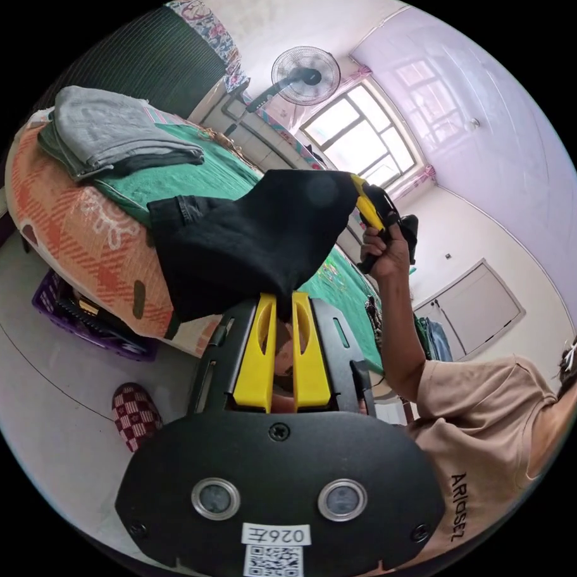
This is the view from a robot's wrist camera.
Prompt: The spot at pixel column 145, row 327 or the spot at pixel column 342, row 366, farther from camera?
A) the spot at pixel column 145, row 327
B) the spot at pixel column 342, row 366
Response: A)

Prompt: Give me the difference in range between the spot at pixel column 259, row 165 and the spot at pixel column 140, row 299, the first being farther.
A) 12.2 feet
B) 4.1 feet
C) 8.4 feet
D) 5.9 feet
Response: B)

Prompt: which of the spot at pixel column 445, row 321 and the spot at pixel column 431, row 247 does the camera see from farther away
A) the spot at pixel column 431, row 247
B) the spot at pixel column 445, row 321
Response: A)

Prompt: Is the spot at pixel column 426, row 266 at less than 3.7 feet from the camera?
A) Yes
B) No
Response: B)

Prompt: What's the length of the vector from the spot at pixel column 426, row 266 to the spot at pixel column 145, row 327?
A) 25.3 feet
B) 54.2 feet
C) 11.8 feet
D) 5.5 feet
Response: C)

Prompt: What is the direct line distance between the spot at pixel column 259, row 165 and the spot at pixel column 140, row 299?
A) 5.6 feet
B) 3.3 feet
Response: A)

